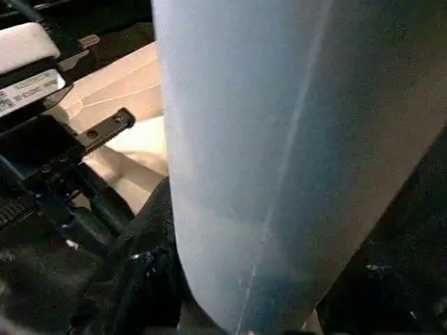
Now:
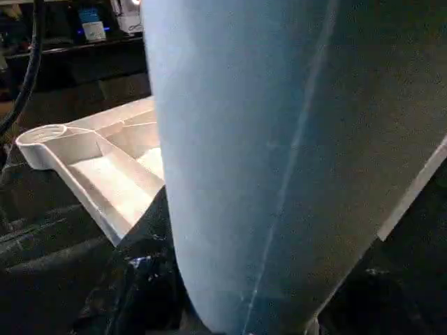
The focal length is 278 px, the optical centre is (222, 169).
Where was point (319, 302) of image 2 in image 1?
on the gripper
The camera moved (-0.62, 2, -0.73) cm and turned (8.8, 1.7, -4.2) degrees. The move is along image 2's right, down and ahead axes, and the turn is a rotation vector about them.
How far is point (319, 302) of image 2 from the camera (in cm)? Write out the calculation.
Match in image 1: it moves with the camera, so can't triangulate
Depth ≈ 6.9 cm
